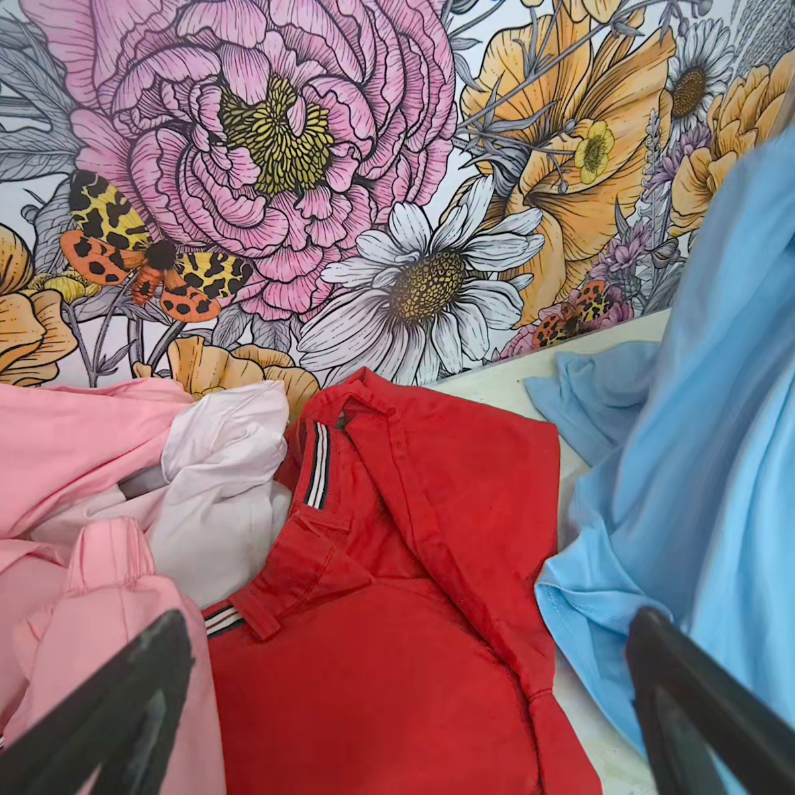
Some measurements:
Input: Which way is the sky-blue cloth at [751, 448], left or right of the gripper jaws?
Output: Right.
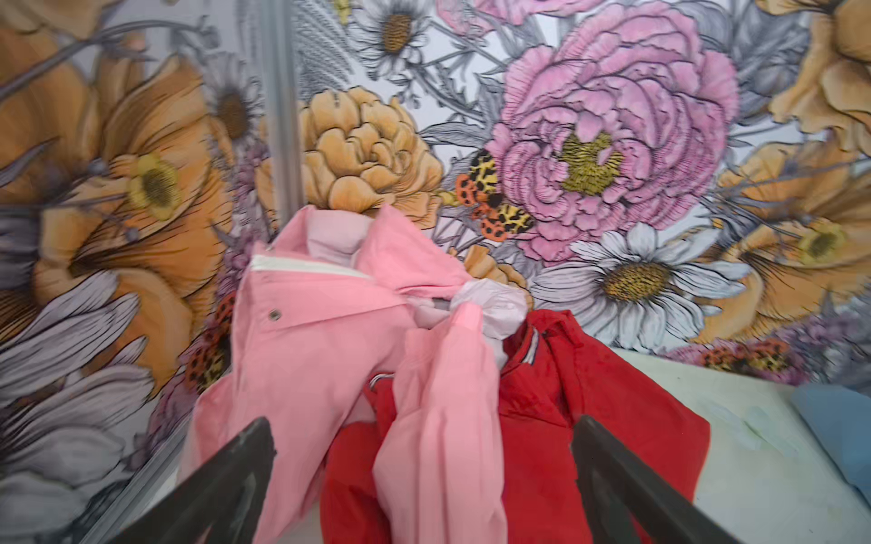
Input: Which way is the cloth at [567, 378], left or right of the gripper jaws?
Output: Right.
